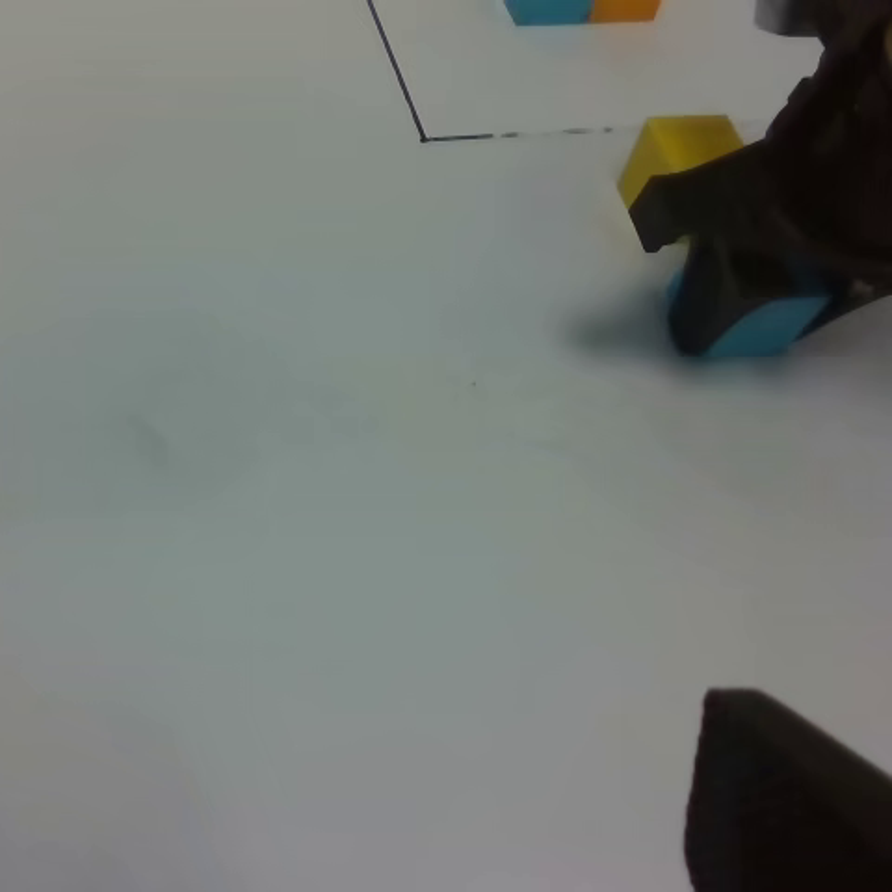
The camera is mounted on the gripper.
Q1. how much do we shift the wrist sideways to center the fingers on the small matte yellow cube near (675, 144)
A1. The sideways correction needed to align the end effector with the small matte yellow cube near (675, 144) is 15.7 cm right.

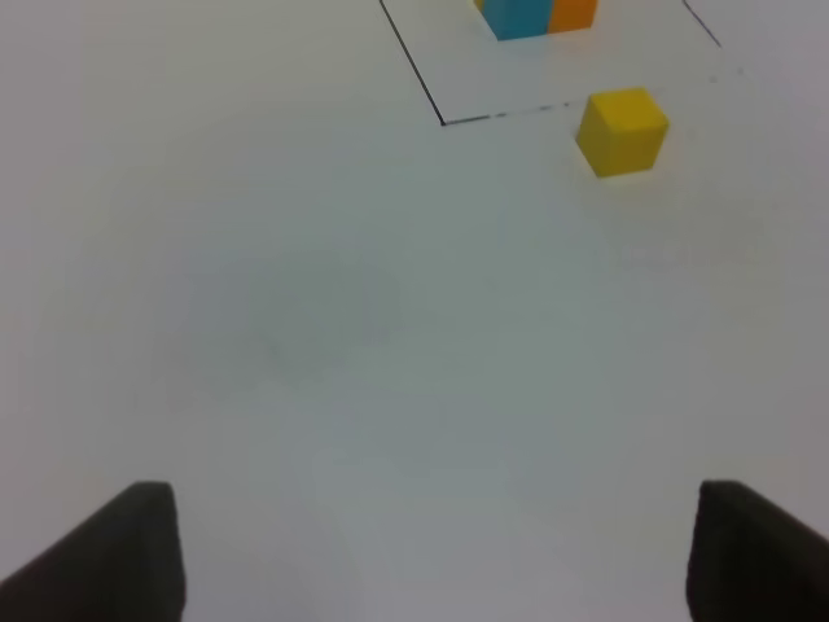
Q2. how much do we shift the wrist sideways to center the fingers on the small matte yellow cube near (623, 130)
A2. The sideways correction needed to align the end effector with the small matte yellow cube near (623, 130) is 12.4 cm right.

